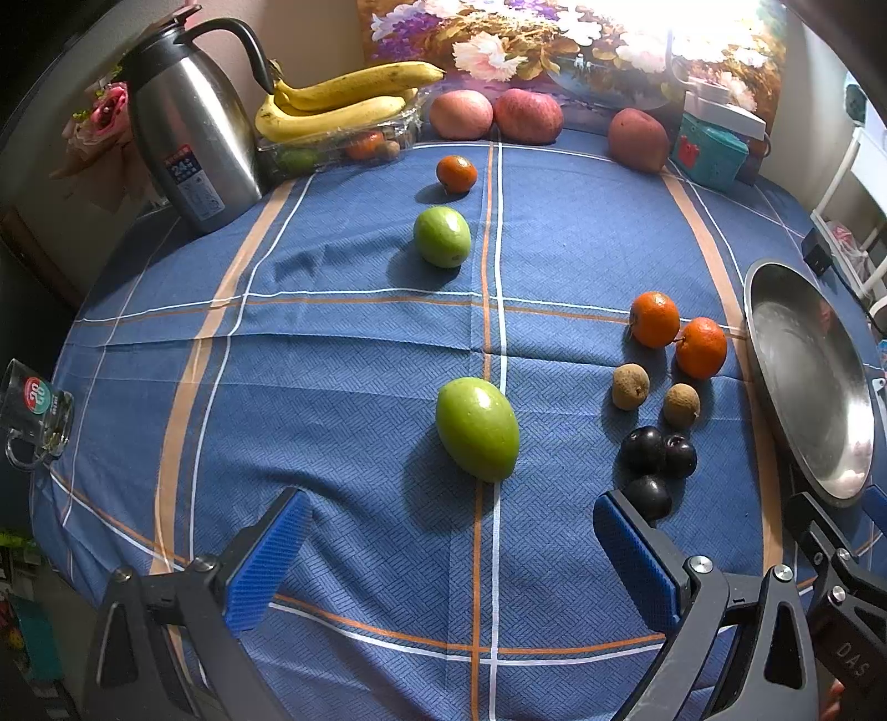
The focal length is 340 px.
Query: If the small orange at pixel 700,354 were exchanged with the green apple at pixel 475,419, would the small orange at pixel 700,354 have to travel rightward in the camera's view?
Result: no
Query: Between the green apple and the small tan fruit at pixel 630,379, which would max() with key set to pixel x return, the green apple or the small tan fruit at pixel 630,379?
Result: the small tan fruit
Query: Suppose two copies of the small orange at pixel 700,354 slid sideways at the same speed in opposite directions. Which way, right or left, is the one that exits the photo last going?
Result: left
